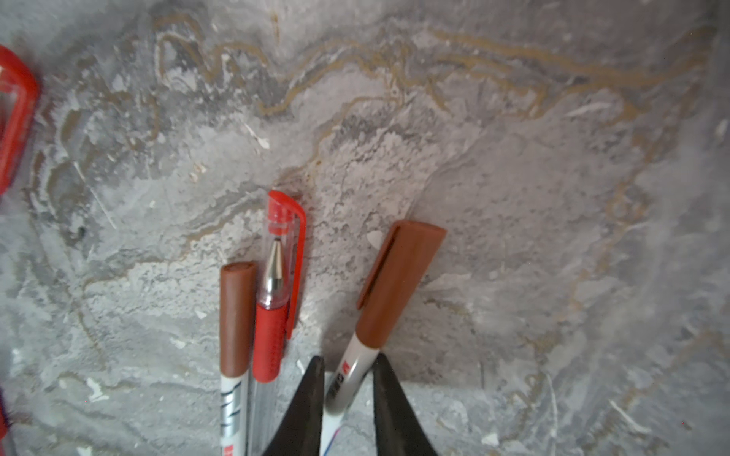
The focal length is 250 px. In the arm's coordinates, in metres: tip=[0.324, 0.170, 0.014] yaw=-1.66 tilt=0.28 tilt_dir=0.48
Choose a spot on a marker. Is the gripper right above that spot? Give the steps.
Marker: pixel (343, 388)
Where the gripper would land: (352, 370)
Gap right in the picture ≈ 0.001 m
Gap up in the picture ≈ 0.011 m, after correcting for the viewing angle (in raw pixels, the point is below the landing spot)
Picture right, in the arm's axes = (cos(yaw), sin(yaw)) = (cos(-1.66), sin(-1.66)) = (-0.089, -0.996)
Picture up, in the arm's axes = (-sin(yaw), cos(yaw)) = (0.996, -0.089)
Move = gap right · picture right + gap up · picture up = 0.001 · (-0.089, -0.996) + 0.011 · (0.996, -0.089) = (0.011, -0.002) m
Target = tip + move = (0.324, 0.170) + (0.011, -0.002) = (0.335, 0.168) m
Length of the move = √(0.011² + (-0.002)²) = 0.011 m
Lined up (within 0.02 m)? 0.011 < 0.02, so yes
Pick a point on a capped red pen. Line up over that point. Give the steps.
Capped red pen: pixel (276, 300)
Where the gripper would land: (352, 370)
Gap right in the picture ≈ -0.025 m
Gap up in the picture ≈ 0.027 m
Picture right, in the arm's axes = (cos(yaw), sin(yaw)) = (cos(-1.66), sin(-1.66)) = (-0.089, -0.996)
Picture up, in the arm's axes = (-sin(yaw), cos(yaw)) = (0.996, -0.089)
Move = gap right · picture right + gap up · picture up = -0.025 · (-0.089, -0.996) + 0.027 · (0.996, -0.089) = (0.029, 0.022) m
Target = tip + move = (0.324, 0.170) + (0.029, 0.022) = (0.353, 0.192) m
Length of the move = √(0.029² + 0.022²) = 0.036 m
Lined up already (within 0.02 m)? 0.036 ≥ 0.02, so no
